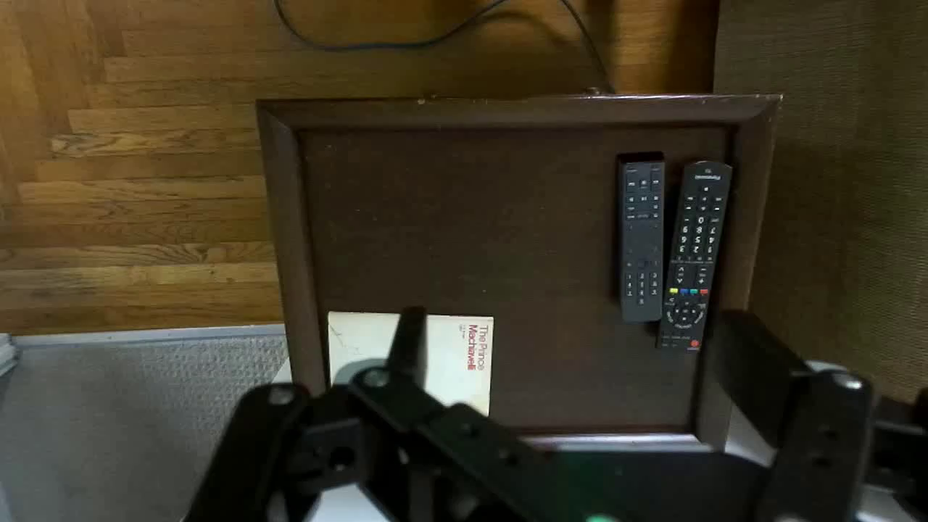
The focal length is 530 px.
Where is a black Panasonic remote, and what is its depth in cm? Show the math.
Pixel: (707, 175)
Opposite edges: (678, 348), (709, 161)
Span in pixels = sqrt((709 - 678)^2 + (348 - 161)^2) = 190 px
Actual span ≈ 20.5 cm
Distance from the camera = focal length * actual span / span in pixels = 530 * 20.5 / 190 = 57.2 cm
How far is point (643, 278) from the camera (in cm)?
56.6
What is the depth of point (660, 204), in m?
0.545
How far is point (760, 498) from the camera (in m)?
0.074
